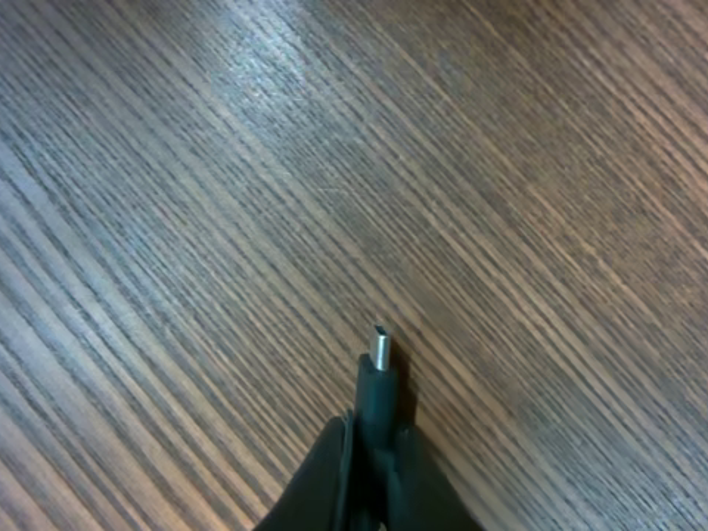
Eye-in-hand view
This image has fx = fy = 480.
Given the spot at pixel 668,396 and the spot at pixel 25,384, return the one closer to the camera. spot at pixel 668,396
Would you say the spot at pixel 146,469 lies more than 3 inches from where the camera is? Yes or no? yes
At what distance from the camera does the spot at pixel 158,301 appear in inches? 4.1
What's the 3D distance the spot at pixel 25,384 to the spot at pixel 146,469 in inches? 1.4
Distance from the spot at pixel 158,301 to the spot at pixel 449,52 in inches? 3.1
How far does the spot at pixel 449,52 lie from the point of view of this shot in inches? 3.7
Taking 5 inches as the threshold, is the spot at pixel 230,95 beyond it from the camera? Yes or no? no
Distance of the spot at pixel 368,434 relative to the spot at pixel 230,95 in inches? 2.9
